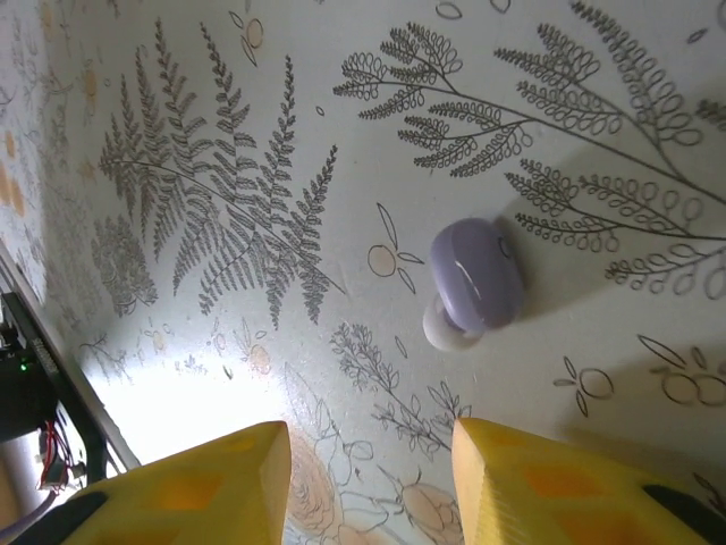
> Check whether the width of the lilac earbud is under 4 cm.
Yes.
> Looking at this photo, what's the depth of the lilac earbud? Round it. Answer in a sentence.
The distance between the lens and the lilac earbud is 8 cm.
